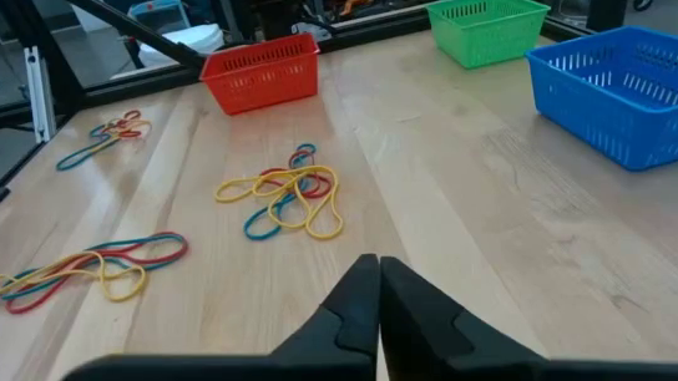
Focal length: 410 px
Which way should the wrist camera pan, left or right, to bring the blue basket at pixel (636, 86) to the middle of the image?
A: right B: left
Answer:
A
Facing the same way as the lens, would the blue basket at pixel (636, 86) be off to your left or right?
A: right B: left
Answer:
A
